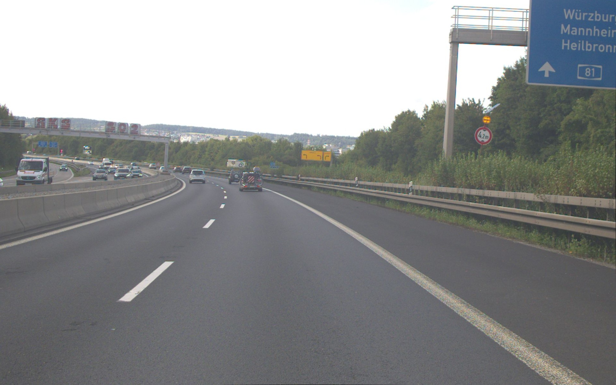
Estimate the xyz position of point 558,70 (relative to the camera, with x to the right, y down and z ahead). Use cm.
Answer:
(1088, -509, 4744)

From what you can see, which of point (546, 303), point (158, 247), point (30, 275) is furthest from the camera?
point (158, 247)

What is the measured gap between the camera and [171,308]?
40.9 ft

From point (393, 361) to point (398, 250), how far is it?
13.0 m

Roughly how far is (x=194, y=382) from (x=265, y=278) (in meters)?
7.99

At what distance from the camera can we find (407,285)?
1522 cm

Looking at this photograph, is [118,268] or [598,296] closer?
[598,296]

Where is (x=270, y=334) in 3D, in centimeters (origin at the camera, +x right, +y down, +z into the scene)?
(-34, 139, 1054)

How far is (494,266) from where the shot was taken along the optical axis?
18522 mm

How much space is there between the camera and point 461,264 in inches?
742

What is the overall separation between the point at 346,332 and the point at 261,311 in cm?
197

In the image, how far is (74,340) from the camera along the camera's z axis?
10.1 m

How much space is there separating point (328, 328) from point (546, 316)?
103 inches

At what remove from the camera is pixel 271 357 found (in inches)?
364

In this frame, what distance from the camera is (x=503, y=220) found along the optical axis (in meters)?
32.1

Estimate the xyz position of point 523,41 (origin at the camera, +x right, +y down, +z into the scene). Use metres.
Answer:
(9.48, -6.35, 47.90)

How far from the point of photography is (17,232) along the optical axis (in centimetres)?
2656

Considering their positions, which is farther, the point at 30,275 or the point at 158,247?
the point at 158,247

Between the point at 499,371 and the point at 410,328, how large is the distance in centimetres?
240

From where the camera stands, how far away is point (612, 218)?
905 inches

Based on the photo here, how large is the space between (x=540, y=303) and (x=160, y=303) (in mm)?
4570

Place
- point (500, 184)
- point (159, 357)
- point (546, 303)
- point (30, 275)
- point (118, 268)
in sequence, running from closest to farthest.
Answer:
point (159, 357)
point (546, 303)
point (30, 275)
point (118, 268)
point (500, 184)

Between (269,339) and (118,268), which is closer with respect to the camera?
(269,339)
